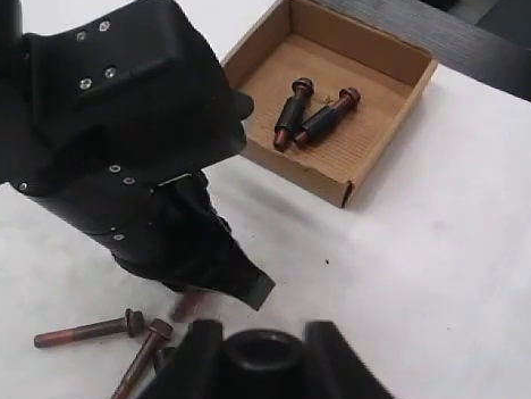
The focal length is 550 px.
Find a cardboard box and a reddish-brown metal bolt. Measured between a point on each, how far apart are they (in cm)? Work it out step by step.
Cardboard box: pixel (302, 39), depth: about 54.2 cm
Reddish-brown metal bolt: pixel (158, 331), depth: about 38.6 cm
Difference in the image plane: about 27.3 cm
Depth difference = 54.2 - 38.6 = 15.6 cm
Total distance = sqrt(difference in the image plane^2 + depth difference^2) = sqrt(27.3^2 + 15.6^2) = 31.4 cm
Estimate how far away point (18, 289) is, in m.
0.413
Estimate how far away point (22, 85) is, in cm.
20.9
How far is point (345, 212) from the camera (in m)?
0.450
